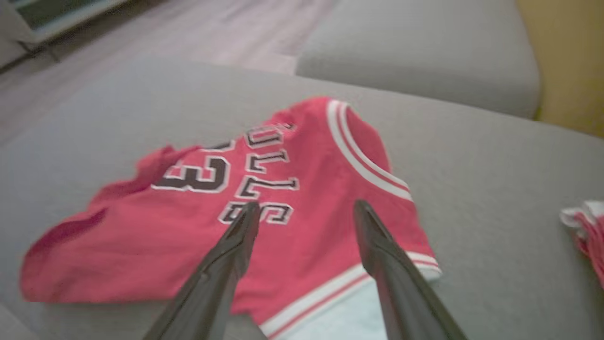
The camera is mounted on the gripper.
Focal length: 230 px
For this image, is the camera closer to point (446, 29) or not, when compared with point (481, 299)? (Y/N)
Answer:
N.
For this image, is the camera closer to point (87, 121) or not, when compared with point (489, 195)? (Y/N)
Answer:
N.
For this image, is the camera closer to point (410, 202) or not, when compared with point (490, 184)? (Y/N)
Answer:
Y.
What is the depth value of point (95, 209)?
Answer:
It's about 9.4 in away.
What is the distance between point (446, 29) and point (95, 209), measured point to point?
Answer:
Roughly 29.8 in in a straight line.
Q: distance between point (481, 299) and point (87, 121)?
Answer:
It's about 23.5 in.
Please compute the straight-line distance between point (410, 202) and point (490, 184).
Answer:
roughly 4.6 in
